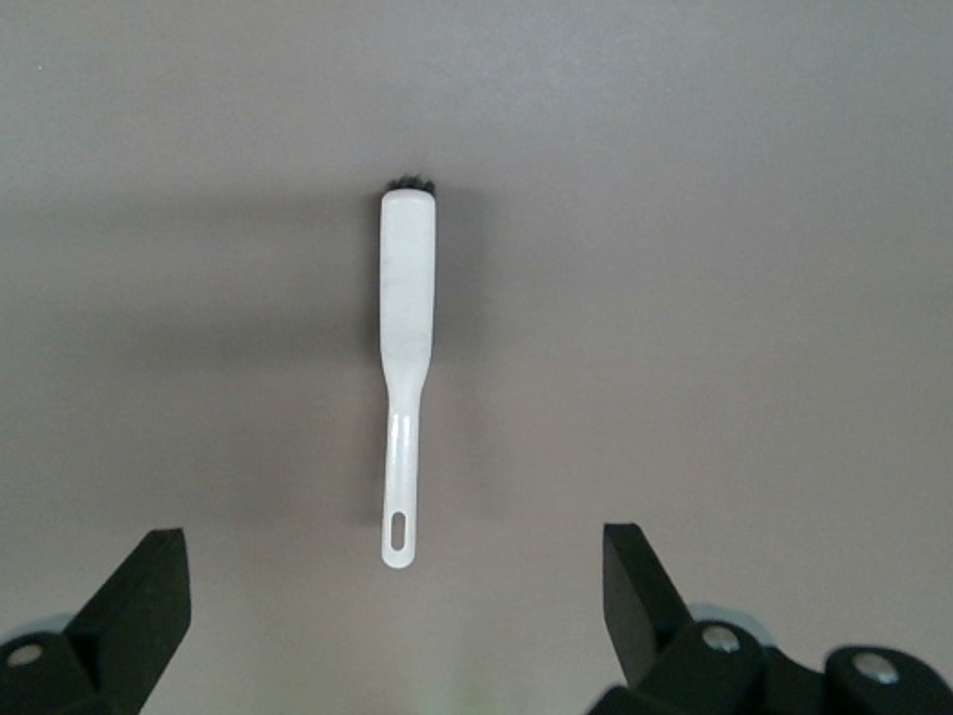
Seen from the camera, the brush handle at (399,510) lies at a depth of 56 centimeters.
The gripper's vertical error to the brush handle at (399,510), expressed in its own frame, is 17 centimeters down.
